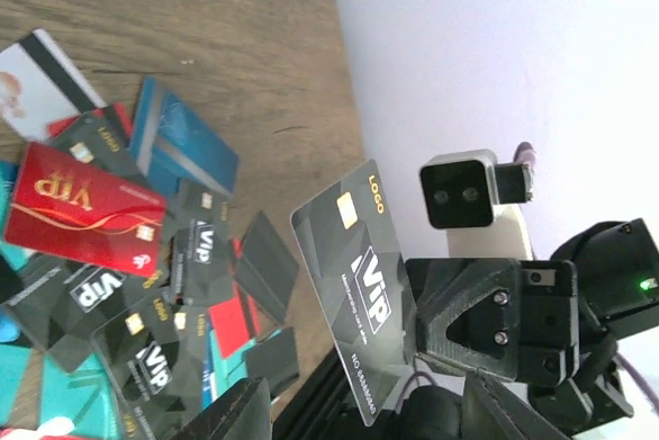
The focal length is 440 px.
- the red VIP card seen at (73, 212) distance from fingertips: 22 cm
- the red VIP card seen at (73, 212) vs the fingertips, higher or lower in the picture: higher
